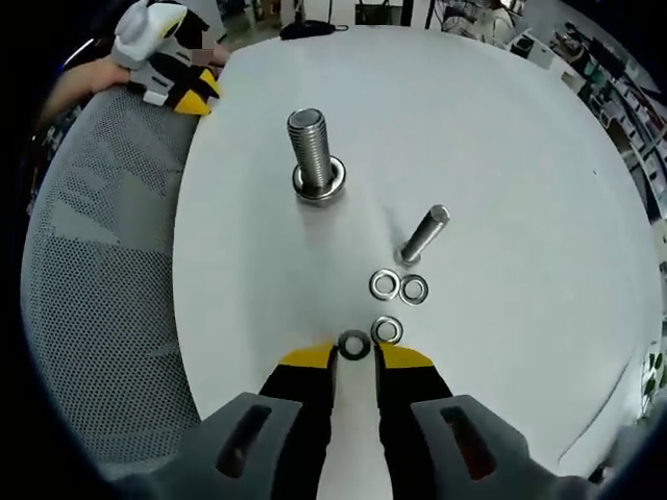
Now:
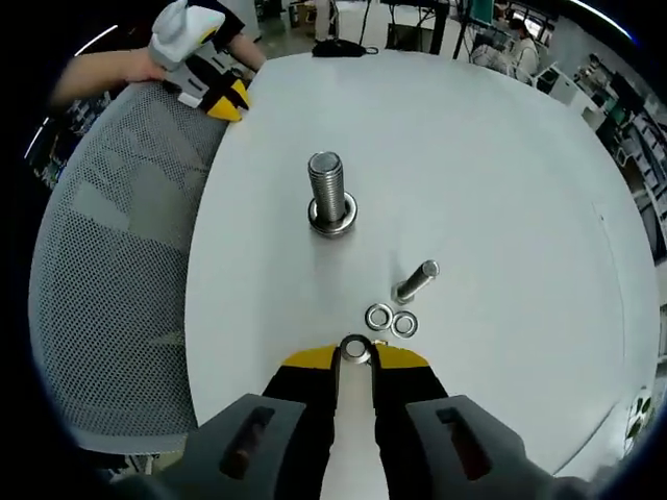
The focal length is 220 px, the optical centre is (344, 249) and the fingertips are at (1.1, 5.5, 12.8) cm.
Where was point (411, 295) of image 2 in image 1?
[417, 254]
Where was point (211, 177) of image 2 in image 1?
[186, 173]
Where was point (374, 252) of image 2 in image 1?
[369, 216]
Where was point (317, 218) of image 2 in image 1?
[303, 185]
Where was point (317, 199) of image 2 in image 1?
[301, 163]
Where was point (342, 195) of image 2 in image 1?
[327, 156]
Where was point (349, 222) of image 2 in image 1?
[338, 184]
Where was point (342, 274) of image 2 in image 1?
[337, 242]
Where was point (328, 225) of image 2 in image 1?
[316, 191]
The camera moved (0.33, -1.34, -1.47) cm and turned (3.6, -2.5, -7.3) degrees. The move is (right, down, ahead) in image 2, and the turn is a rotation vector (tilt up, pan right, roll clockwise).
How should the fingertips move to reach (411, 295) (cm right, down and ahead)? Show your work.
In image 1: (417, 254)
Lens distortion: too large to triangulate
Depth ≈ 13.5 cm
Right of the camera ≈ 4.3 cm
Down from the camera ≈ 3.0 cm
From the fingertips = (right, down, depth) − fingertips = (4.3, 3.0, 13.5) − (1.1, 5.5, 12.8) = (3.2, -2.5, 0.7) cm
Between the fingers? no
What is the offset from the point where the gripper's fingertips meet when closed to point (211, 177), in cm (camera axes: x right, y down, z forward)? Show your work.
In image 1: (186, 173)
Lens distortion: too large to triangulate
Depth ≈ 20.1 cm
Right of the camera ≈ -14.8 cm
Down from the camera ≈ -7.9 cm
From the fingertips = (right, down, depth) − fingertips = (-14.8, -7.9, 20.1) − (1.1, 5.5, 12.8) = (-15.9, -13.4, 7.3) cm
Between the fingers? no
